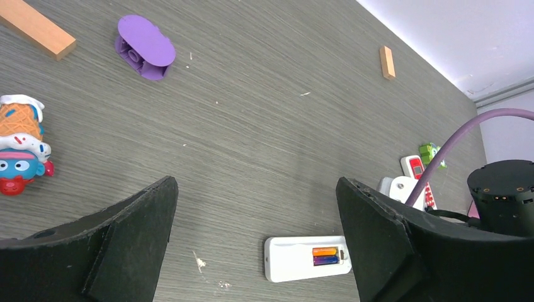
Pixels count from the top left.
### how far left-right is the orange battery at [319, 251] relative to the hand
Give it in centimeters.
6.9 centimeters right

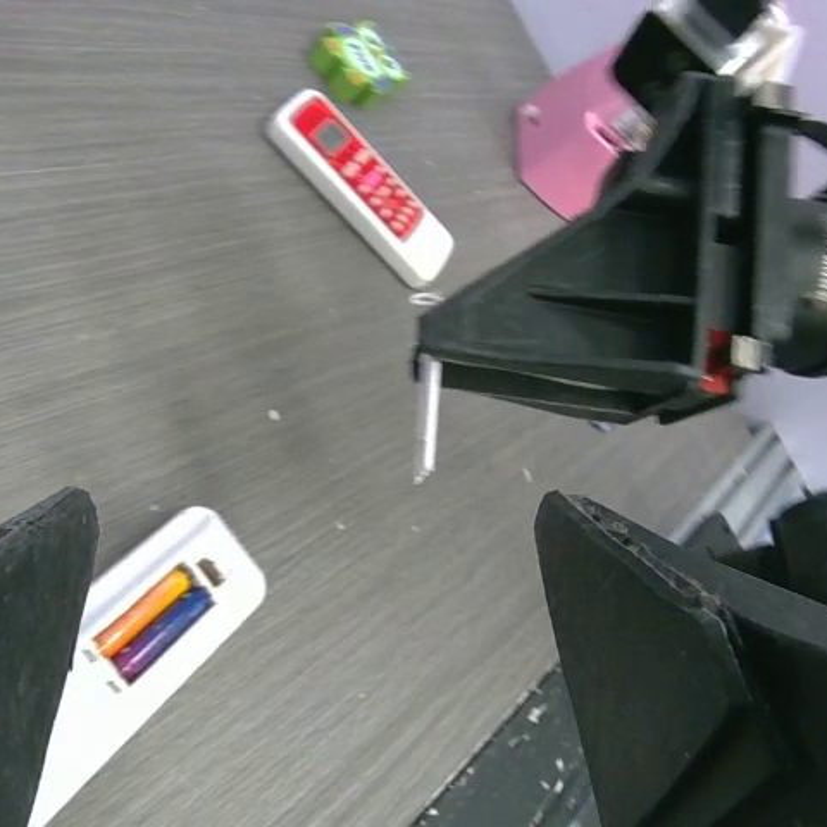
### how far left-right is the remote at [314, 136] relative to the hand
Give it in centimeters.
1.3 centimeters left

